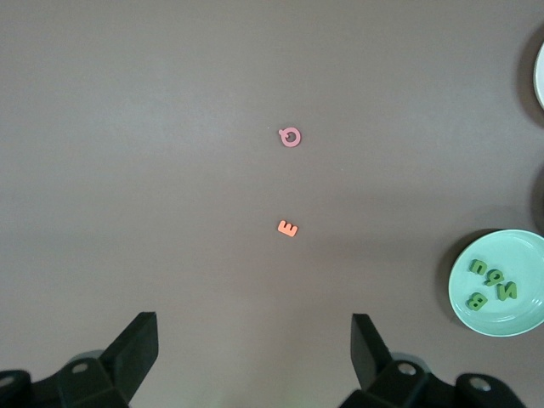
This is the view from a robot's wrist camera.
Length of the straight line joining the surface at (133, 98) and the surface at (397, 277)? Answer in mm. 569 millimetres
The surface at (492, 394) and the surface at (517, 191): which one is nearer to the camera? The surface at (492, 394)
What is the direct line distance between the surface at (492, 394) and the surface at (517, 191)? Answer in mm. 606 millimetres
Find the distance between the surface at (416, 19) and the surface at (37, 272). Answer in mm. 815 millimetres
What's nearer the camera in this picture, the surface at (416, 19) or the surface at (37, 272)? The surface at (416, 19)
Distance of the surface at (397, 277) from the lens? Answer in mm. 603 millimetres
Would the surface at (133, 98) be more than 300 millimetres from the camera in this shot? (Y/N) Y
